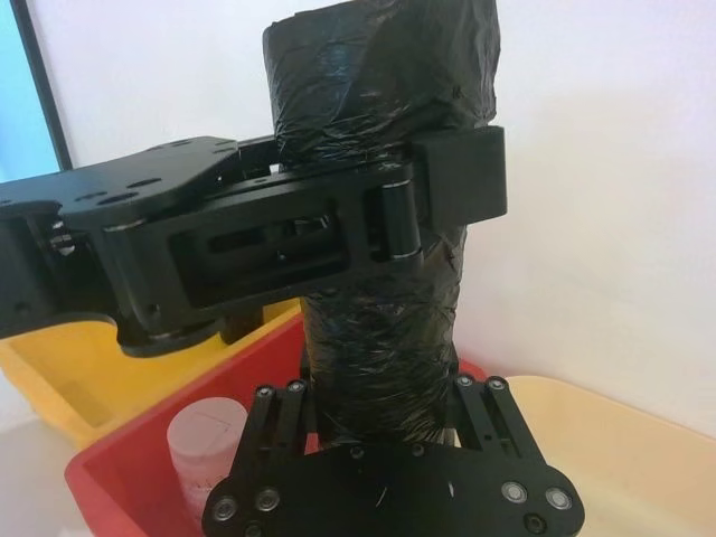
- the surface at x=670, y=197 z distance from camera: 24 centimetres.
- distance camera to the surface at x=252, y=465: 12 centimetres.
- depth diff the surface at x=81, y=425 - the surface at x=27, y=251: 21 centimetres.
- camera-to-surface at x=527, y=266 distance: 31 centimetres.
- the surface at x=318, y=151 depth value: 9 centimetres.
- distance camera to the surface at x=655, y=72: 23 centimetres.
- est. distance the surface at x=252, y=465 to the surface at x=670, y=197: 26 centimetres.
